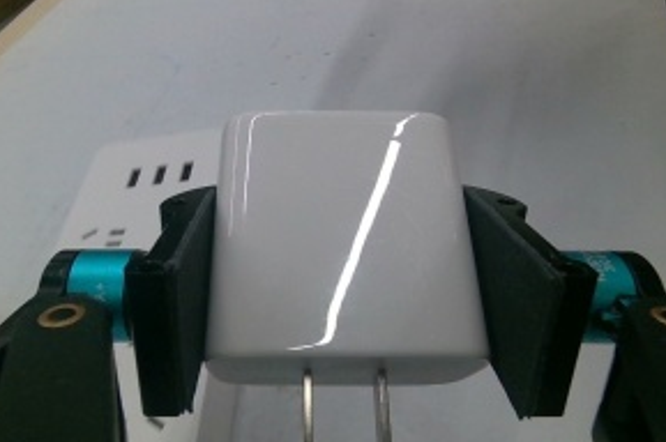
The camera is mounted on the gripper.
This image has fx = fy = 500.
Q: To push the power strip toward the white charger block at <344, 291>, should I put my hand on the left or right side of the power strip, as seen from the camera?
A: Left
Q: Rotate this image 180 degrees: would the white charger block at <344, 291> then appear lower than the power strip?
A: No
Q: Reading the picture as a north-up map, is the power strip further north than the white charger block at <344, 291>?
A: Yes
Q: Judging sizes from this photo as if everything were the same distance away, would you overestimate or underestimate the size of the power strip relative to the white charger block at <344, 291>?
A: Underestimate
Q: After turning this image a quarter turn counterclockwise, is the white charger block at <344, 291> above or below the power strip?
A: Above
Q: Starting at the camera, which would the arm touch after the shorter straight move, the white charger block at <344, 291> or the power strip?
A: The white charger block
